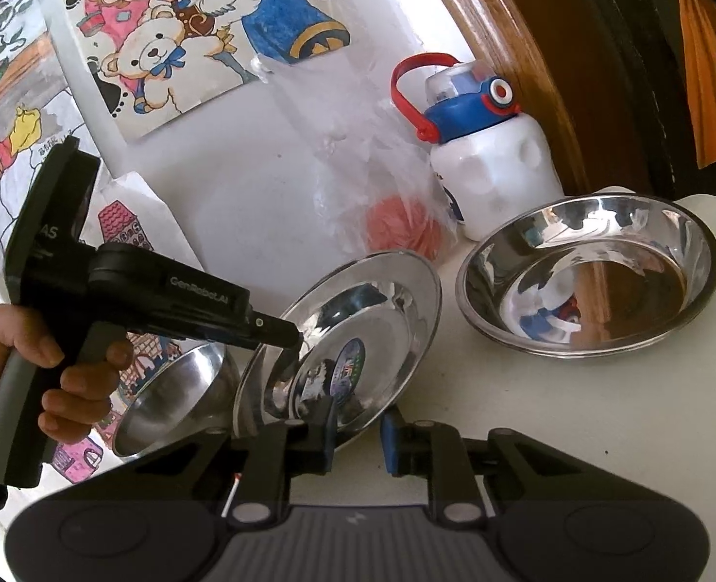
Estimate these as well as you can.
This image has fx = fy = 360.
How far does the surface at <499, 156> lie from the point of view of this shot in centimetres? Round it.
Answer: 26
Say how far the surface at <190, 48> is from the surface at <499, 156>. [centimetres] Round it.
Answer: 30
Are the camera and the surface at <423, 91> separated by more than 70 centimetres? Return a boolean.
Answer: false
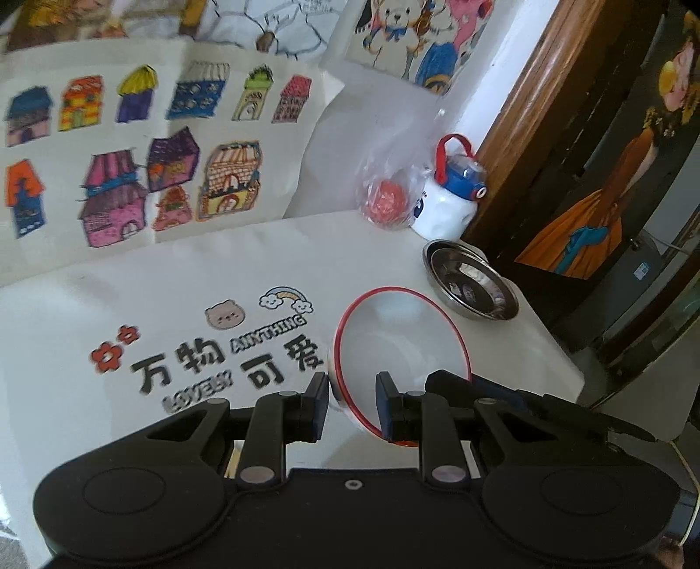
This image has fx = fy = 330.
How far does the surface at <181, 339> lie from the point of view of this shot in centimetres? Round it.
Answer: 27
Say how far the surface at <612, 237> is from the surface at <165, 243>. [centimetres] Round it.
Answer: 138
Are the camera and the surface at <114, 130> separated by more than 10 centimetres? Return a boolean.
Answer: true
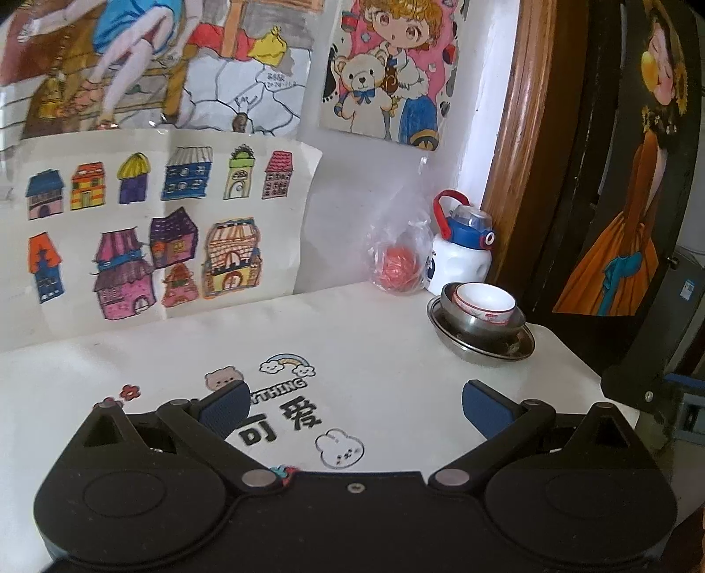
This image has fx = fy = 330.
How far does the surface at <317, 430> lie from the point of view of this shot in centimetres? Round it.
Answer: 28
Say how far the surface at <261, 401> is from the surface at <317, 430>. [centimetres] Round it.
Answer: 6
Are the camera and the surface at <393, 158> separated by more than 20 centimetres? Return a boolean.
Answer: true
